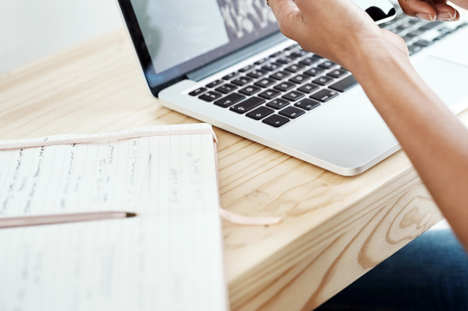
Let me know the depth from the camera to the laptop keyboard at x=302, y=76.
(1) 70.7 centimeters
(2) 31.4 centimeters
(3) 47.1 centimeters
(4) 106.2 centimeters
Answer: (1) 70.7 centimeters
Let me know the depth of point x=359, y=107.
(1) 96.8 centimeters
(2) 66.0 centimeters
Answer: (2) 66.0 centimeters
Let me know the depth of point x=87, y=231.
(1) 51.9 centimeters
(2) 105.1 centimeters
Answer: (1) 51.9 centimeters
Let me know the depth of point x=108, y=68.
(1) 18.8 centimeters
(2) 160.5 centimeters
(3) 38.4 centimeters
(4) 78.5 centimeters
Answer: (4) 78.5 centimeters
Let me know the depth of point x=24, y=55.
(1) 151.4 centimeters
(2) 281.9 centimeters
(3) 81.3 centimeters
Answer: (3) 81.3 centimeters
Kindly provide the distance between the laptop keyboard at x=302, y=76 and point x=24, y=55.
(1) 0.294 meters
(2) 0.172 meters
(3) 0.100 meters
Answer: (1) 0.294 meters
